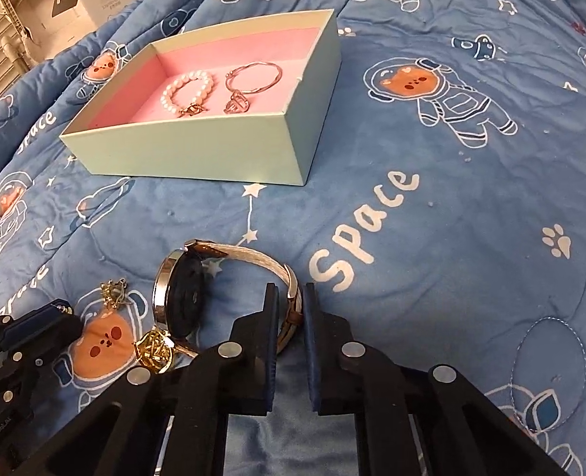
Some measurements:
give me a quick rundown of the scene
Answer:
A black gripper is reaching over a blue space-themed fabric, with a watch at its fingers. Behind it is an open pale green box with a pink interior holding a few pieces of jewelry. More small jewelry pieces are lying on the fabric.
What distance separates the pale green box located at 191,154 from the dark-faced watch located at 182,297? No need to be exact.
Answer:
Roughly 0.08 meters
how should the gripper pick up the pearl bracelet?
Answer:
Gently, with a light pinch, no hard pulling.
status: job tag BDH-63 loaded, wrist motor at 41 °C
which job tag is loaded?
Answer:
BDH-63
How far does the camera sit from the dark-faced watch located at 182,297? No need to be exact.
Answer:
Roughly 0.12 meters
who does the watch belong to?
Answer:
Can't tell that from the photo.
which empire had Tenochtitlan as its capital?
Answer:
The Aztec Empire
